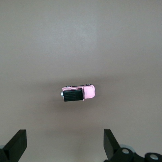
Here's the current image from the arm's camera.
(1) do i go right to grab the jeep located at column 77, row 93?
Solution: Yes.
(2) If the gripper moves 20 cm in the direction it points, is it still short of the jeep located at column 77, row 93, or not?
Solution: Yes.
